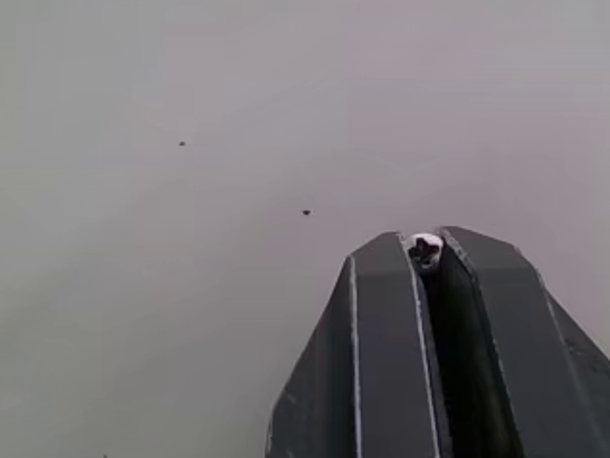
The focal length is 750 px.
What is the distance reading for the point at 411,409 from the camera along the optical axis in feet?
0.203

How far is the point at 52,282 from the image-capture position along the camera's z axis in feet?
0.395

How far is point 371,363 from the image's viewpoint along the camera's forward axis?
6.6 centimetres

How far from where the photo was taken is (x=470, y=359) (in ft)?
0.226

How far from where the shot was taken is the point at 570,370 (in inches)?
2.51

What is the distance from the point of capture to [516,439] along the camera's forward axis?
0.193ft

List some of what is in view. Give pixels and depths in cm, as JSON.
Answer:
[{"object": "small cross-headed screw", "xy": [421, 248], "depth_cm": 8.7}]

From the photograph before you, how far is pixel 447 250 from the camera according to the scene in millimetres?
83

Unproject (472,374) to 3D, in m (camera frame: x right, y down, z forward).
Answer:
(0.015, 0.013, 0.068)

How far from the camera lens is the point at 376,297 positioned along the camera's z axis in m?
0.073

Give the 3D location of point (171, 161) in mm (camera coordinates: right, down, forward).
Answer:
(-23, -11, 129)
